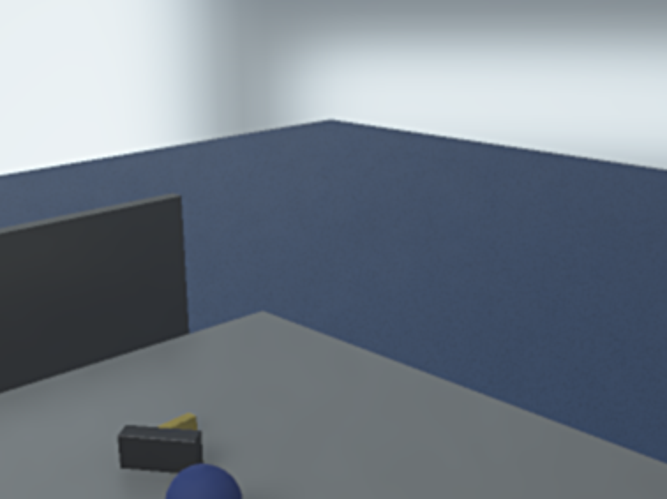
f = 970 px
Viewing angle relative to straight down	74°
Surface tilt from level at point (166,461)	90°
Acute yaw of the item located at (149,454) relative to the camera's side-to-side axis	9°
